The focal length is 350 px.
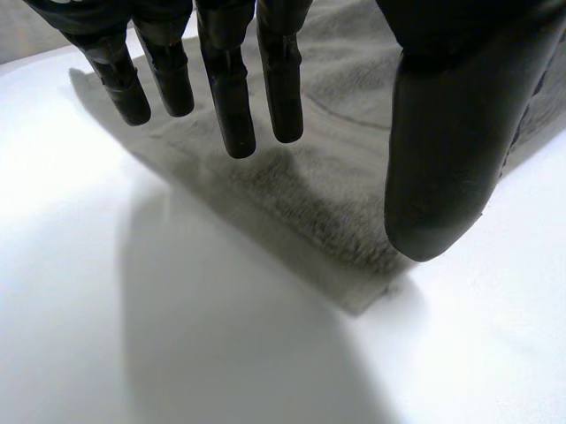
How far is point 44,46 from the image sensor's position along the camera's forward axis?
24.49 inches

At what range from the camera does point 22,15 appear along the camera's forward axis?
1.933ft
